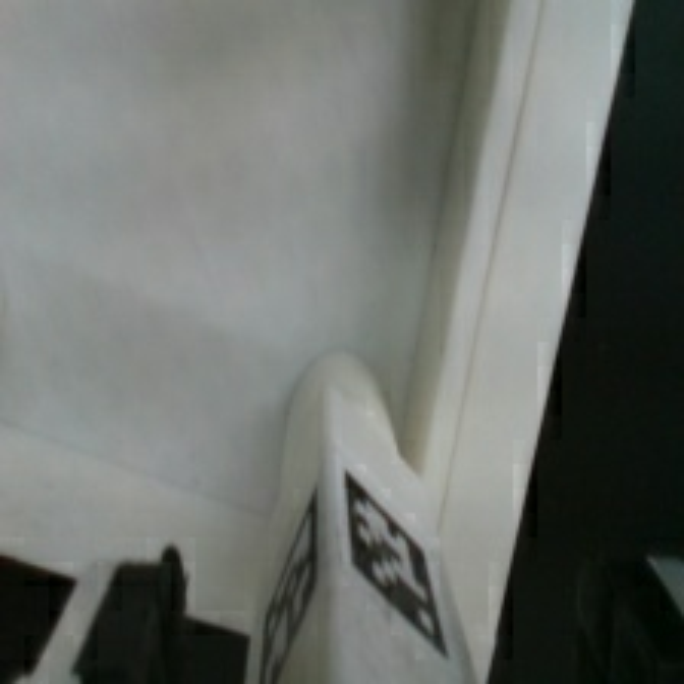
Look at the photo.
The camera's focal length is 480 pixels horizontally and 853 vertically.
depth of the spot at column 309, row 447
(in inches) No need to be exact.
That's 5 inches.
Between the spot at column 407, row 105 and the spot at column 578, row 450, how far is it (inches)? No need to be exact.
Straight line: 3 inches.
What's the distance to the spot at column 578, row 450 from the camera position (inches)? No need to be exact.
Around 6 inches.
Next, the distance between the spot at column 35, row 306 and the spot at column 612, row 322. (in inches) No need to be exact.
That's roughly 7 inches.
What is the direct line distance between the spot at column 309, row 447 and the spot at column 29, row 111 (inches)? No need to be exact.
About 4 inches.
Estimate the distance between the camera and the spot at column 35, row 306. (in inches) No need to be exact.
6 inches or so.
Could you figure out which of the spot at column 29, row 111 and the spot at column 612, row 322 is farther away?
the spot at column 612, row 322
Are the camera and the spot at column 407, row 105 less than 7 inches apart?
Yes.
